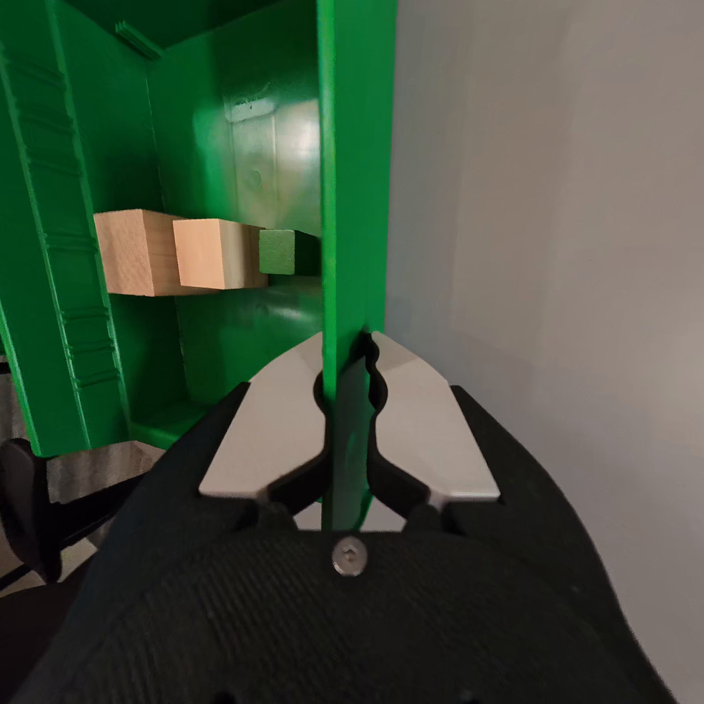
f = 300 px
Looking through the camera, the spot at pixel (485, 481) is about 2.7 inches away.
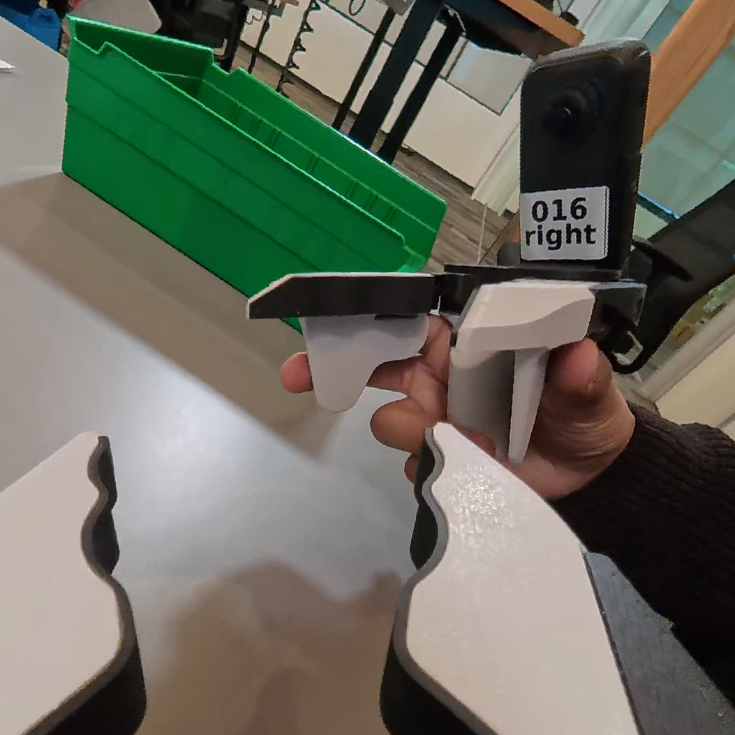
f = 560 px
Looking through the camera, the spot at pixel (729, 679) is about 12.6 inches away.
